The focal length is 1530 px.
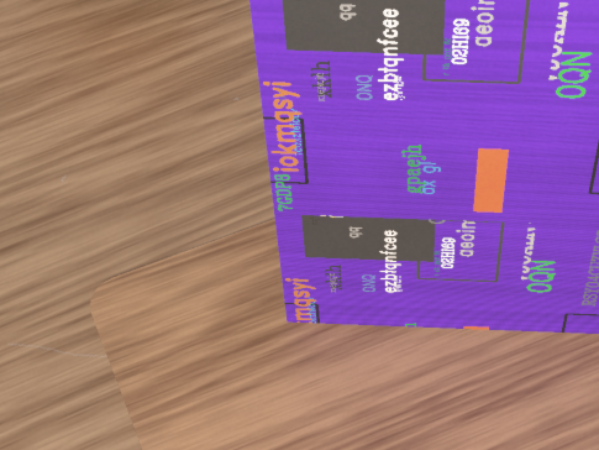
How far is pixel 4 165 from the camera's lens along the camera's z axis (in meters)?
0.598

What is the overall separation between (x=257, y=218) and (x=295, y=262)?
0.217 feet

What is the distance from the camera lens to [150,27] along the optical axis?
2.074 feet

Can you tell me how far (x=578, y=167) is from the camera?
45.8 cm

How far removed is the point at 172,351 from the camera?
54.9 centimetres

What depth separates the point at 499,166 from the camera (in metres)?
0.460

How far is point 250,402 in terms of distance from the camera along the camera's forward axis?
21.14 inches

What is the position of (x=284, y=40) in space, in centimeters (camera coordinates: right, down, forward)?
(-0.4, -5.0, 41.8)

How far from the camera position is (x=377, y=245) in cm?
50.4

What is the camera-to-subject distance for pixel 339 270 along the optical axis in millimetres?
519

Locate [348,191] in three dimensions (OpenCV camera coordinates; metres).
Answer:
(0.015, -0.011, 0.478)

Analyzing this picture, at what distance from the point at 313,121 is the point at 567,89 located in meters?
0.075

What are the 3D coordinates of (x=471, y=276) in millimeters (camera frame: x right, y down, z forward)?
(58, 17, 516)

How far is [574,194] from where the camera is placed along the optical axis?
0.470m
